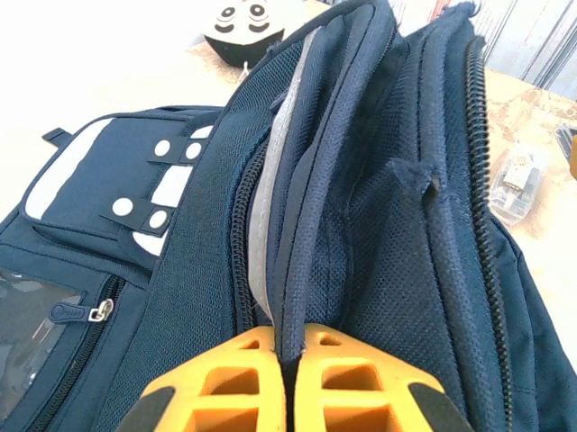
Of the surface at column 491, row 38 and the surface at column 500, row 109, the one in front from the camera's view is the surface at column 500, row 109.
The real-world distance between the surface at column 500, row 109 and the surface at column 499, row 139 is approximately 8 cm.
Measured from the camera, the surface at column 543, row 164 is 46 cm away.
From where the picture was taken, the surface at column 415, row 23 is about 72 cm away.
The distance between the camera and the surface at column 299, row 374 comes out to 7 cm.
